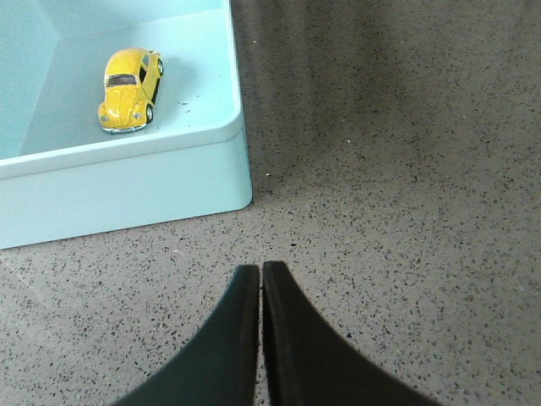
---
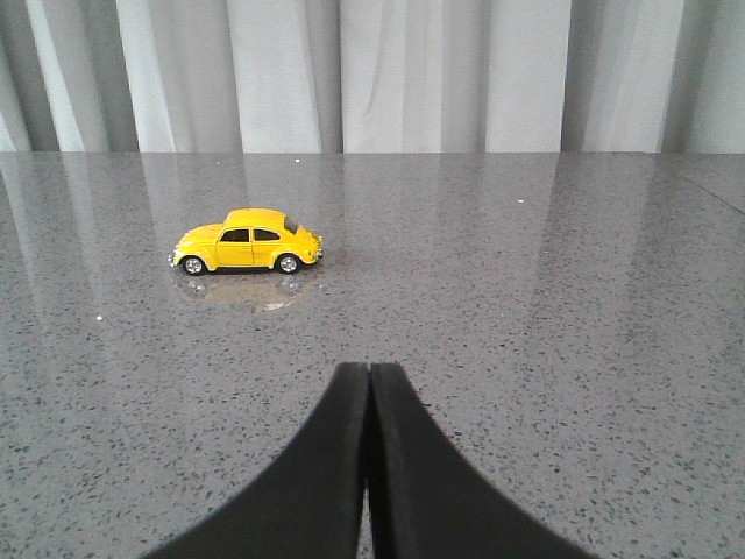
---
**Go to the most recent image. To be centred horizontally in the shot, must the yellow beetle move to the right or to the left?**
right

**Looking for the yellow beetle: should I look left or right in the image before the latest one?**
left

